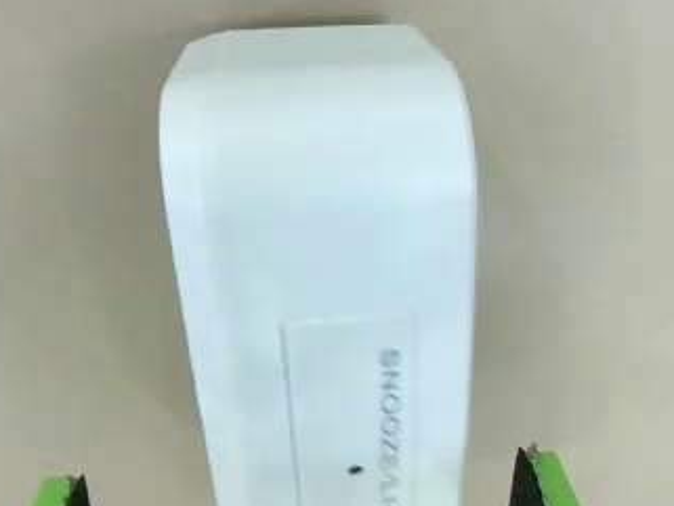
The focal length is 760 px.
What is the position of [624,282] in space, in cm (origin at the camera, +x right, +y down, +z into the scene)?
(8.1, 0.8, 20.5)

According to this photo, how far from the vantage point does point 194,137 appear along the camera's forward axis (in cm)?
10.8

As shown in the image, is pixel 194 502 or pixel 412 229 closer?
pixel 412 229

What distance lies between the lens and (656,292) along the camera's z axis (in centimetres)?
20.7

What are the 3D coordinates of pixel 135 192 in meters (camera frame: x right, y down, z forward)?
(-0.050, -0.015, 0.186)

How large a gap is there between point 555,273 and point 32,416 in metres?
0.160

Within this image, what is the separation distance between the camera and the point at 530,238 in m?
0.197

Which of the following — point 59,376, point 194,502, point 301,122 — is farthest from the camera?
point 194,502

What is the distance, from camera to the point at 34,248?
192 mm

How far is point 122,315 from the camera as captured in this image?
202 millimetres

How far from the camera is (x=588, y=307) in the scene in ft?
0.681

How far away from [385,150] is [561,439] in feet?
0.505

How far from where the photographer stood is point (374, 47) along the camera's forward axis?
0.135 metres

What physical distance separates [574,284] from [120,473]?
0.150 m

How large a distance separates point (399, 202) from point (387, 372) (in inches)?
1.17

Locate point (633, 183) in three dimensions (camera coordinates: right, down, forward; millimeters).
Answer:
(79, -18, 192)

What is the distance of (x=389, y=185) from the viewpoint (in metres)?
0.111

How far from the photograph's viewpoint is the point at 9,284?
196 millimetres

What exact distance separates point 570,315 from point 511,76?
7.1cm

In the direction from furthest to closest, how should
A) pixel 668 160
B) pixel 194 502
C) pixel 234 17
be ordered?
1. pixel 194 502
2. pixel 668 160
3. pixel 234 17

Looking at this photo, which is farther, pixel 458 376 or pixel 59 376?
pixel 59 376
